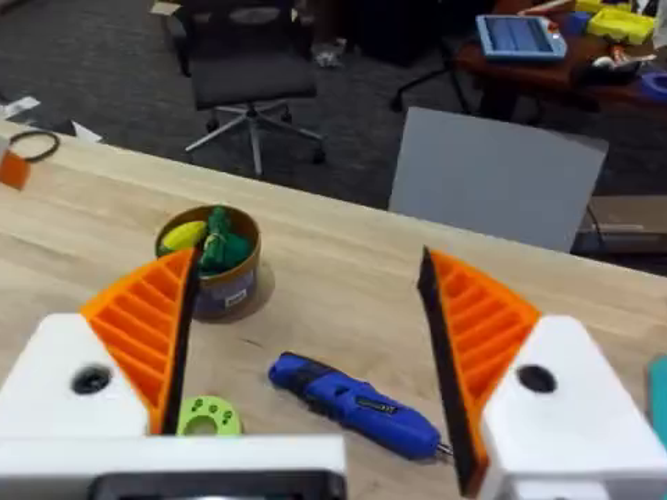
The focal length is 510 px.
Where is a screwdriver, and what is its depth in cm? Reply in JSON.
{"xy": [339, 396], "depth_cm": 58.2}
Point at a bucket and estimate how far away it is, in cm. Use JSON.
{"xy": [228, 289], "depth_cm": 66.3}
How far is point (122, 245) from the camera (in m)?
0.806
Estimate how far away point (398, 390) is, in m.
0.626
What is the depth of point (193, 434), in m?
0.581
